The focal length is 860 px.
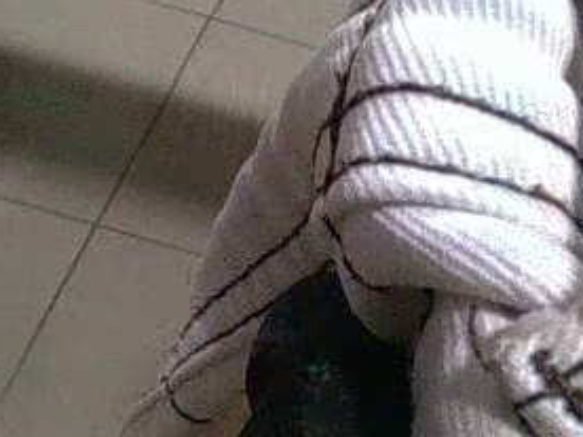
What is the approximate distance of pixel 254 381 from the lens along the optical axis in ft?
0.240

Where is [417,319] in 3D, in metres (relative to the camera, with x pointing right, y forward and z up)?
(0.010, 0.067, -0.008)

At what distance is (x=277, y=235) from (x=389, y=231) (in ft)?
0.139

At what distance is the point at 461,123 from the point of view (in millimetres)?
63

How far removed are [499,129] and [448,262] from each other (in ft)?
0.036

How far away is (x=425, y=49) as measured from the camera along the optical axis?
6.5 centimetres

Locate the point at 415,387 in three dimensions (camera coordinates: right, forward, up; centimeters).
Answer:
(0.9, 6.4, -1.3)

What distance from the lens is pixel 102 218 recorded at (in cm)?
112.5

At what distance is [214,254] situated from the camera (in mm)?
115

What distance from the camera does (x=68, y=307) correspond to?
3.344ft

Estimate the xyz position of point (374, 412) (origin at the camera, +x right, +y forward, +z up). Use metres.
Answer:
(0.007, 0.065, -0.015)

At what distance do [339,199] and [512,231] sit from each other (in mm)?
13

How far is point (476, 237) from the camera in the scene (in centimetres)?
6.0

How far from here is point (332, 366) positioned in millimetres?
67

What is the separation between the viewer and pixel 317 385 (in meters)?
0.066
